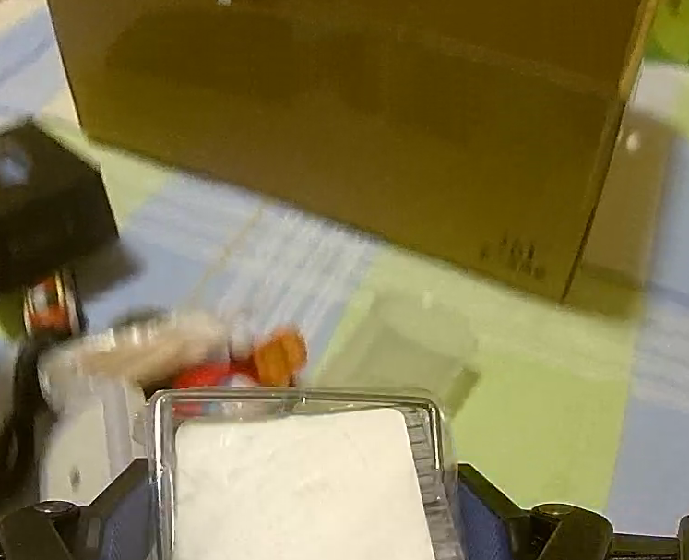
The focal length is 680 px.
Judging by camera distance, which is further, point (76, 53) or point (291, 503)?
point (76, 53)

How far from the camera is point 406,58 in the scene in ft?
0.945

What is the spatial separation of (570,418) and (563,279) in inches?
2.82

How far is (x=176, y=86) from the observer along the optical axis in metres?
0.366

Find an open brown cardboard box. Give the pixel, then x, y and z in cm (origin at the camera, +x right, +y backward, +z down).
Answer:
[352, 80], at (0.4, -31.0, -9.2)

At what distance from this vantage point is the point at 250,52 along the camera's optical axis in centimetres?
32.5

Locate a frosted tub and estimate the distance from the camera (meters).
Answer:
(417,339), 0.332 meters

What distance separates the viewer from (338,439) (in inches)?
5.19

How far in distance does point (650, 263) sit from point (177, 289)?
264mm

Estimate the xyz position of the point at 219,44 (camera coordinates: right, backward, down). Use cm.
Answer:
(-6.1, -33.0, -11.9)

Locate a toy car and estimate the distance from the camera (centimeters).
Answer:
(53, 306), 31.7 centimeters

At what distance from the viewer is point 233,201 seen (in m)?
0.399

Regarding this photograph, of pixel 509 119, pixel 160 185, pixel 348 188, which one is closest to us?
pixel 509 119

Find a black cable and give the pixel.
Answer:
[11,440]

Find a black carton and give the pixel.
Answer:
[34, 214]

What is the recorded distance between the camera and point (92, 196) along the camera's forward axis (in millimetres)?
320

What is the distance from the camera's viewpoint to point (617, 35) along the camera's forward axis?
1.394 feet

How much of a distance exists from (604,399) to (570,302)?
0.061 m

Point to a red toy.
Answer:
(214,375)

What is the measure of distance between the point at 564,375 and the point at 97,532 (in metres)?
0.266

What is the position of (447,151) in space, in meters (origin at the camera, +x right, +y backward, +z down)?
(0.048, -0.314, -0.059)

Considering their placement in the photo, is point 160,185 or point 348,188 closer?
point 348,188

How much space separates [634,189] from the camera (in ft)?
1.364
